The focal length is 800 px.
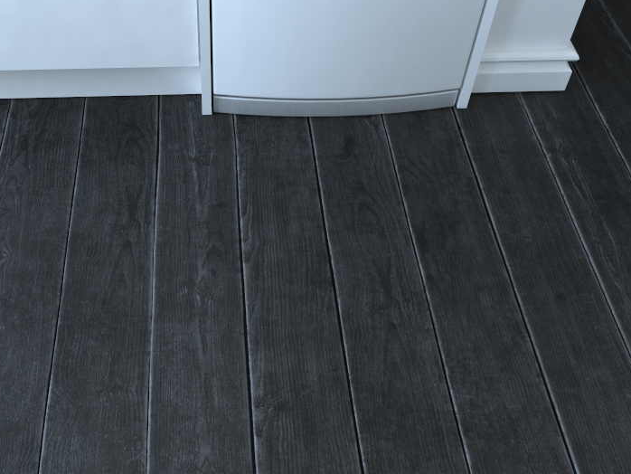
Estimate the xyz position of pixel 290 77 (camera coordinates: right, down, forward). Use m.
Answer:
(-0.05, -0.35, 1.73)

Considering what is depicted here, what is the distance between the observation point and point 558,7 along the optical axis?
1.78m

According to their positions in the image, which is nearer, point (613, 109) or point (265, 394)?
point (265, 394)

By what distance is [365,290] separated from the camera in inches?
61.1

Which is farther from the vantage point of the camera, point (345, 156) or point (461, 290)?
point (345, 156)

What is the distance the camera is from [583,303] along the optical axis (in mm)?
1579

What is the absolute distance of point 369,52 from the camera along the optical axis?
1698 millimetres

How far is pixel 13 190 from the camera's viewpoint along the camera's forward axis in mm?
1627

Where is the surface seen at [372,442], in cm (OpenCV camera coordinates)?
(9, 34, 137)

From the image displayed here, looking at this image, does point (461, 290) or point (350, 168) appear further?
point (350, 168)

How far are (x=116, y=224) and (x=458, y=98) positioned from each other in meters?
0.85

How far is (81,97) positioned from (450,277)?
3.07 ft

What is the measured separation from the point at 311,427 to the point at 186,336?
0.91 feet

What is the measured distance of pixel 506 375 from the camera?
1.47 metres

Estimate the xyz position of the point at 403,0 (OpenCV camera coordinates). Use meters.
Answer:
(0.18, -0.48, 1.60)

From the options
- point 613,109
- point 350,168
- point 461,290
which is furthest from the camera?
point 613,109

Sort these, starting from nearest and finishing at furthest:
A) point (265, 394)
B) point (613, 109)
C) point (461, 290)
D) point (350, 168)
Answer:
point (265, 394) < point (461, 290) < point (350, 168) < point (613, 109)

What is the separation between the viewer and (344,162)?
5.76ft

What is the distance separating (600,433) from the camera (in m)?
1.42

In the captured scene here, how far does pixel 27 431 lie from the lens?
4.33 ft

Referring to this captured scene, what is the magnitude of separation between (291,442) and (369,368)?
197mm

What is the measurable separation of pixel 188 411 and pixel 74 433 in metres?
0.19

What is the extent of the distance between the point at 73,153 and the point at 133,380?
57 centimetres
